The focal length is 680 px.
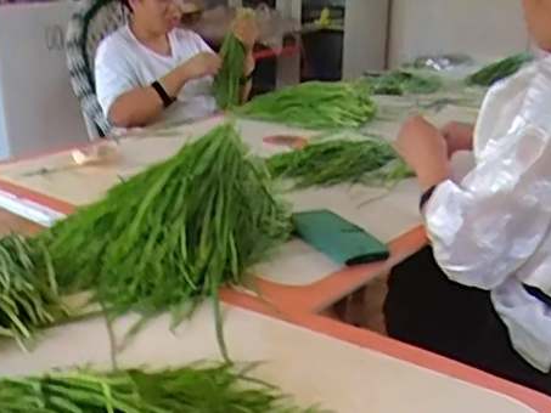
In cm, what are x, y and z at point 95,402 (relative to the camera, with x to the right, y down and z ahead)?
(-12.9, 14.1, 49.4)

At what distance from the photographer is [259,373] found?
0.641 metres

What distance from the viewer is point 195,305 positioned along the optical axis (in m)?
0.755

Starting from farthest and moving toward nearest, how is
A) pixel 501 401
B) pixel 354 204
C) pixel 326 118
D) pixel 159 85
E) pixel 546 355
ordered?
pixel 159 85 > pixel 326 118 > pixel 354 204 > pixel 546 355 > pixel 501 401

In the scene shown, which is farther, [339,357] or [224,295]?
[224,295]

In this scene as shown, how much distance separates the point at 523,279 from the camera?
0.977m

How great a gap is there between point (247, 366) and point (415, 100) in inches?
46.10

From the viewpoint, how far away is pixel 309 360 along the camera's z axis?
671 millimetres

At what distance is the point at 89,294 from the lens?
2.556 feet

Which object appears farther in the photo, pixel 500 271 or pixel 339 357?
pixel 500 271

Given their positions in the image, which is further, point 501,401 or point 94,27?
point 94,27

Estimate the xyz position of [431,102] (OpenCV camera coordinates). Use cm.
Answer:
(42.7, -28.5, 187.4)

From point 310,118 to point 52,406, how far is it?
3.832ft

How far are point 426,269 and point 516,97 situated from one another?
31.7cm

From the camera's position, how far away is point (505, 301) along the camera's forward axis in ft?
3.335

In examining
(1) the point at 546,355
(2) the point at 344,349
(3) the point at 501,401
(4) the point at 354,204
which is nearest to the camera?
(3) the point at 501,401

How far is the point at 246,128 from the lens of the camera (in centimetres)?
145.2

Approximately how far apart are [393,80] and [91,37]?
93.0 centimetres

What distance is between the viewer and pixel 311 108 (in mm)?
1565

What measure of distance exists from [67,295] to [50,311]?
0.037 metres

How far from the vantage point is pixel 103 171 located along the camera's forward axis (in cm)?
121.5

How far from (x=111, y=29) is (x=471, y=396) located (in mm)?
1777

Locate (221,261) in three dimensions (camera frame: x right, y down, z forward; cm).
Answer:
(-6.3, 6.5, 80.3)
